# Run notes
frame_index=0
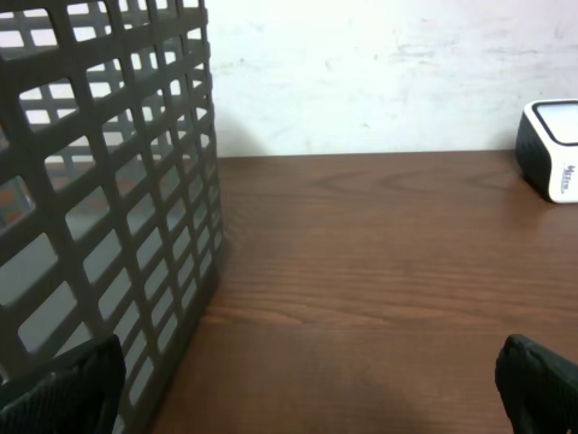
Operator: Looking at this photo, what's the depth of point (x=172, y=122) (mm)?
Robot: I'd say 241 mm.
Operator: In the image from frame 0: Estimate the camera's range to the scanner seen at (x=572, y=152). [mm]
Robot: Maybe 410 mm.
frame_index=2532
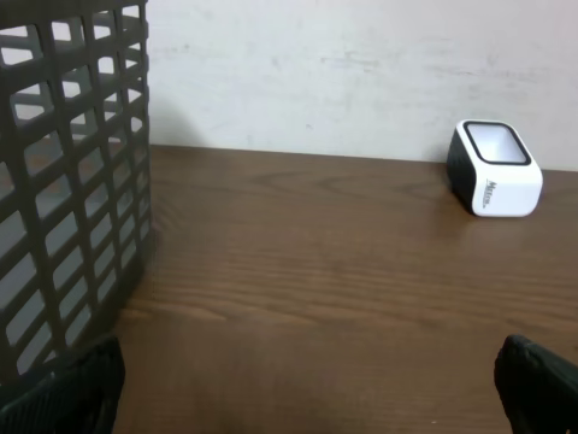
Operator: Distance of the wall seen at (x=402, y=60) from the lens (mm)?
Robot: Close to 535 mm.
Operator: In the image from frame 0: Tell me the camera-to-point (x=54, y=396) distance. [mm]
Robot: It's roughly 76 mm from the lens.
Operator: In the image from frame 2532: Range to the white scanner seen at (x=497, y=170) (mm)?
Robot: 450 mm, roughly.
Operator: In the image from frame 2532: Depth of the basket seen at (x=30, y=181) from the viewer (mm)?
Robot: Around 175 mm.
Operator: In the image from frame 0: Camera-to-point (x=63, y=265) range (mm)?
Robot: I'd say 155 mm.
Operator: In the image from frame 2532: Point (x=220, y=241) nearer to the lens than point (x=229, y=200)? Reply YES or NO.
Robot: YES
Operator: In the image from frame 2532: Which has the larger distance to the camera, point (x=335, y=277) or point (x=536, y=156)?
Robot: Point (x=536, y=156) is farther.
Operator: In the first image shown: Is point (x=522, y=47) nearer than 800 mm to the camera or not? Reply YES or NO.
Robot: YES
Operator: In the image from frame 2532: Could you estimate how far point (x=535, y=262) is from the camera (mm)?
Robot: That's 404 mm.
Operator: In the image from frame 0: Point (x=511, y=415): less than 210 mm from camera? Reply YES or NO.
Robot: YES
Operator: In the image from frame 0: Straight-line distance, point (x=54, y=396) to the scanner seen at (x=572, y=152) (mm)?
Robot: It comes to 499 mm.
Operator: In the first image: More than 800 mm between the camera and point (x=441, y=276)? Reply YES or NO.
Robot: NO
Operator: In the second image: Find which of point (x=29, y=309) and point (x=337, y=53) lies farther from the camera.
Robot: Point (x=337, y=53) sits farther back.
